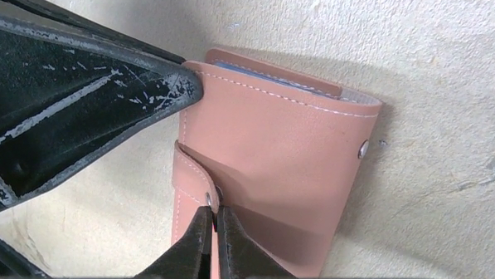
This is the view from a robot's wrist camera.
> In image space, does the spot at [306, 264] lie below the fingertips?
yes
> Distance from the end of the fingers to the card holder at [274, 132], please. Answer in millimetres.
42
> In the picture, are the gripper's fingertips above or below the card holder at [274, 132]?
below
